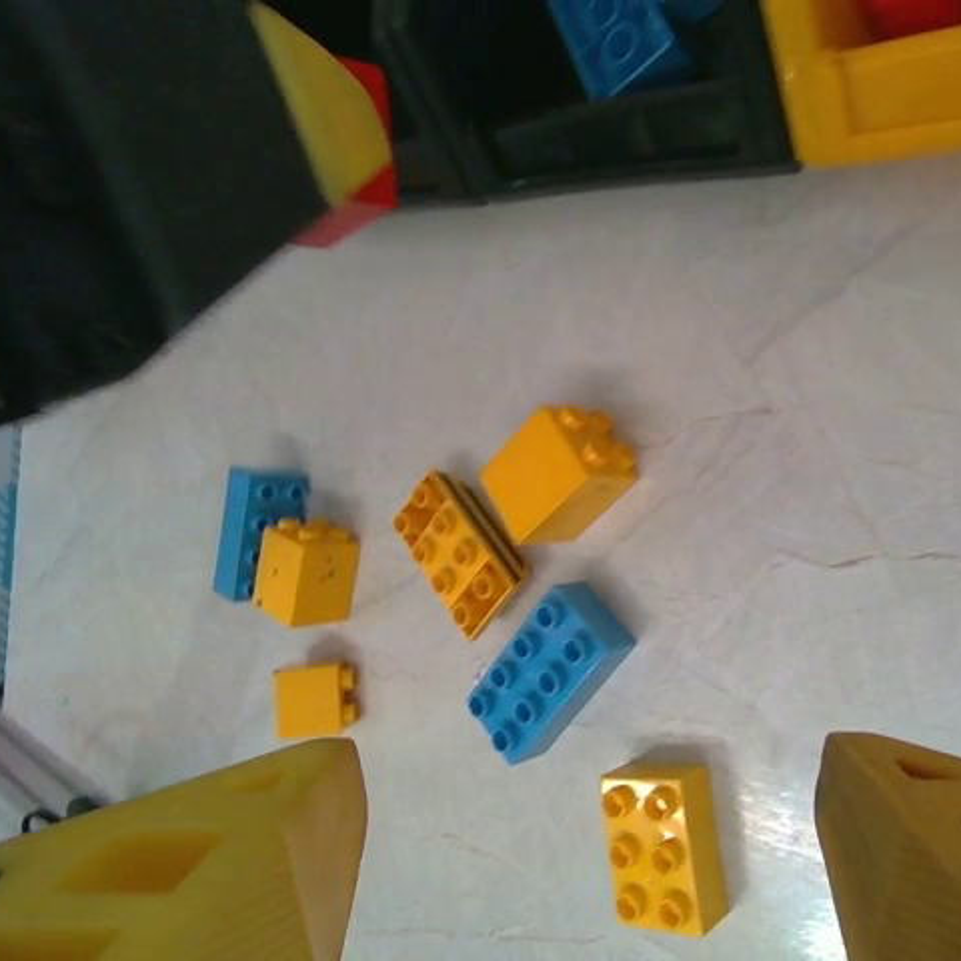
Sweeping a vertical line from the image's left edge toward its right, would it reach the yellow brick near column 657, row 805 before the small blue brick near column 261, row 499?
A. no
B. yes
A.
Suppose something hits the small blue brick near column 261, row 499 on the side next to the yellow cube near column 565, row 469. Does the small blue brick near column 261, row 499 move left or right in the image?
A. right
B. left
B.
If you stood in front of the camera facing into its lens, which hand would be on the side of the yellow brick near column 657, row 805: left or right?
A. right
B. left
B.
If both were identical tools, which would look larger to this wrist camera, the yellow brick near column 657, row 805 or the small blue brick near column 261, row 499?
A. the yellow brick
B. the small blue brick
A.
